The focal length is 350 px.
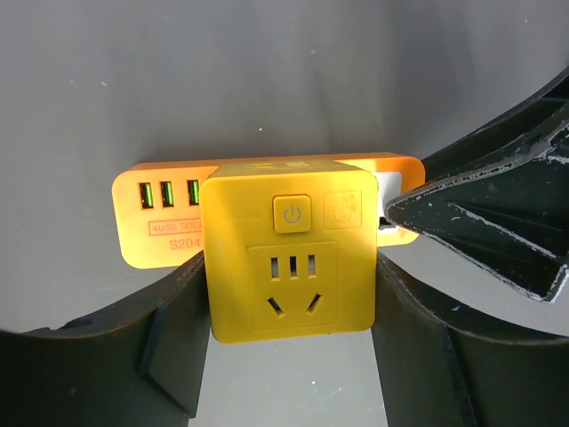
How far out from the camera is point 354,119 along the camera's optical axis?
0.665 feet

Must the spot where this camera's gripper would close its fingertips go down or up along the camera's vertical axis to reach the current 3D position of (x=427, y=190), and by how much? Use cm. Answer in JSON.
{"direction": "up", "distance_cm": 3.0}

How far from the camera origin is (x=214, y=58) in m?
0.18

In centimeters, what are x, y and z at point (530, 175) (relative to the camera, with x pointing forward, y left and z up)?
(12.4, -8.7, 1.4)

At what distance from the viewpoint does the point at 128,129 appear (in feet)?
0.60

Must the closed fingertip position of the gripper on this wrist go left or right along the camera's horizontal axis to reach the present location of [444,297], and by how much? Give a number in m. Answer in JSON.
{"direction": "right", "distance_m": 0.041}

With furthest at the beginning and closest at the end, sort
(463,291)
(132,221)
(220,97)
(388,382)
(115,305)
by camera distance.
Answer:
(463,291) → (220,97) → (132,221) → (388,382) → (115,305)

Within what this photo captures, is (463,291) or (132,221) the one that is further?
(463,291)

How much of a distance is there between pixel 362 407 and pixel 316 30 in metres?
0.25

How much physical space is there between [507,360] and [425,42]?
7.78 inches

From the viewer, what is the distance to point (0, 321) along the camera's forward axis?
0.639ft

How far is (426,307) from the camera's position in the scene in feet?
0.28

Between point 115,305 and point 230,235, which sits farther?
point 230,235

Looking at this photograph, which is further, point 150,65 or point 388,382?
point 150,65

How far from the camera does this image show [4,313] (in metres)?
0.19

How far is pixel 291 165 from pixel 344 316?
62mm

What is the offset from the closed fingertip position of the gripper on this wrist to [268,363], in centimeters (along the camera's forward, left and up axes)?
(8.1, 1.5, -8.0)

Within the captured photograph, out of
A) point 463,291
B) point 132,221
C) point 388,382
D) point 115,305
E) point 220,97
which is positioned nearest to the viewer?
point 115,305

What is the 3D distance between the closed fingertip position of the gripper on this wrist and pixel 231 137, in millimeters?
83

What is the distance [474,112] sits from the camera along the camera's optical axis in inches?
8.46

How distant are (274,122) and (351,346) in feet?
0.52

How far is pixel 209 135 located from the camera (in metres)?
0.19

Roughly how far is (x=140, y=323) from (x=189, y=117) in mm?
137

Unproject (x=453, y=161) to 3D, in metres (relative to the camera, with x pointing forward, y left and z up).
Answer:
(0.182, -0.087, 0.028)

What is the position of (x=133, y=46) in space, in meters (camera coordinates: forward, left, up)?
(0.175, 0.079, 0.085)

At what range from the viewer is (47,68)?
17.1cm

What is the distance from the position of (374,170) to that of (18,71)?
184 millimetres
